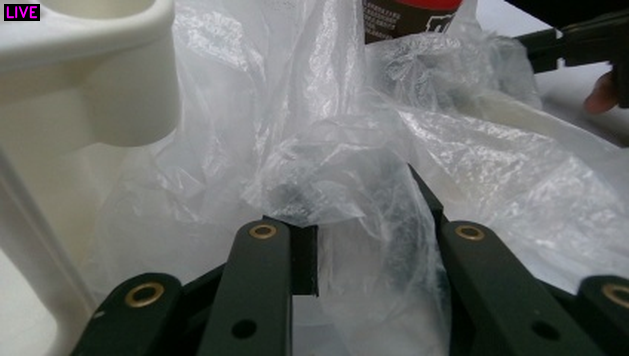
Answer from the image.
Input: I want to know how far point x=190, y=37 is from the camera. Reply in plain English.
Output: Point x=190, y=37 is at a depth of 171 mm.
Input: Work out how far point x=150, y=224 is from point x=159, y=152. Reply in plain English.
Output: As the crow flies, point x=150, y=224 to point x=159, y=152 is 37 mm.
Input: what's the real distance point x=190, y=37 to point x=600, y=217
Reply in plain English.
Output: Between point x=190, y=37 and point x=600, y=217, the distance is 207 mm.
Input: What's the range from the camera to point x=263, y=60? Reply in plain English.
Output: The camera sees point x=263, y=60 at a depth of 158 mm.
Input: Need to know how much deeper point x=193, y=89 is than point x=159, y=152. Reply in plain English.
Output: The extra depth of point x=193, y=89 over point x=159, y=152 is 35 mm.
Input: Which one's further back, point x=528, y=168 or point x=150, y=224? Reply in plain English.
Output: Out of point x=528, y=168 and point x=150, y=224, the one further from the camera is point x=528, y=168.
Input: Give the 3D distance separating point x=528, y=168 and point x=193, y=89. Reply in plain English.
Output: Measured point to point, point x=528, y=168 and point x=193, y=89 are 161 mm apart.
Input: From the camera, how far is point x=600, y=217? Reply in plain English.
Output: In camera coordinates, point x=600, y=217 has a depth of 129 mm.
